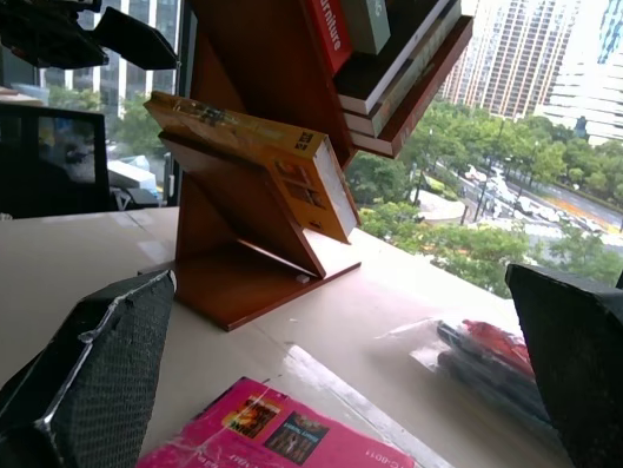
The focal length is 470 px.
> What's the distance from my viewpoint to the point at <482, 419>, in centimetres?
Along the camera's viewing axis, the point at <482, 419> is 39.8 centimetres out.
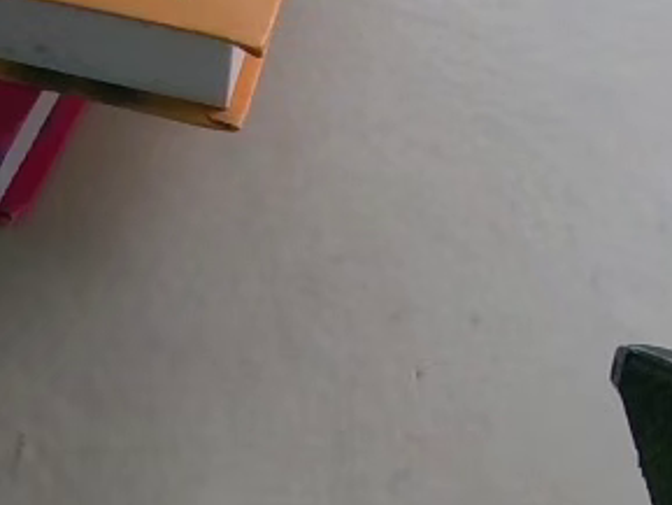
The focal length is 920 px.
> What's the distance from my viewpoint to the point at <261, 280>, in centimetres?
Along the camera's viewing axis, the point at <261, 280> is 20.0 centimetres out.
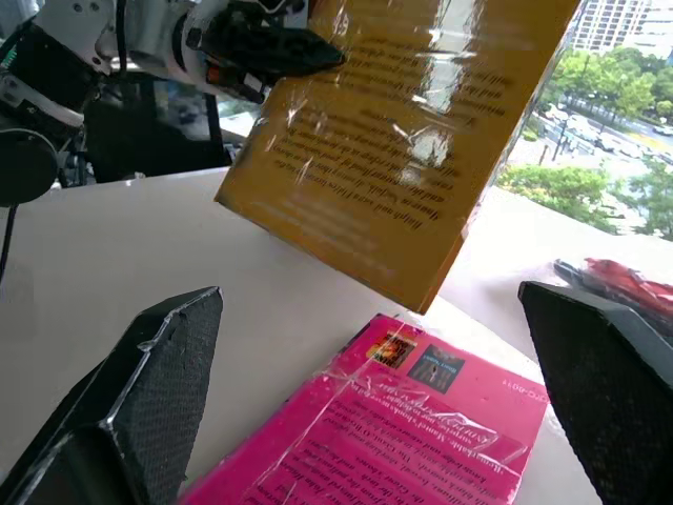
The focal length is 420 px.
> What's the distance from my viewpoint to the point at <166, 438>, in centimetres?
Along the camera's viewing axis, the point at <166, 438> is 6.9 centimetres out.
